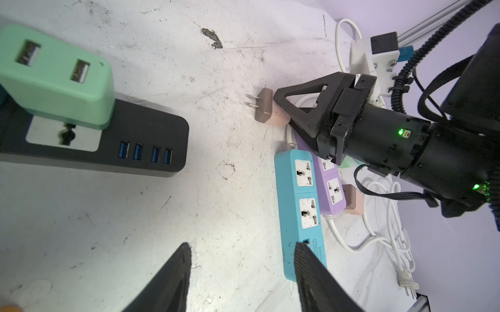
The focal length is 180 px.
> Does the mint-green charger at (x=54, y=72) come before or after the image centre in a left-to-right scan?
before
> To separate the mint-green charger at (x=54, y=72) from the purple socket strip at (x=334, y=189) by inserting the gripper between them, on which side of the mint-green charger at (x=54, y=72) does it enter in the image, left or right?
right
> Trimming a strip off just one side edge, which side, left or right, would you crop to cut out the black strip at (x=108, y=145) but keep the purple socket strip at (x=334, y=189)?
left
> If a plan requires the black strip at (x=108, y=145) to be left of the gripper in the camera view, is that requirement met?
yes
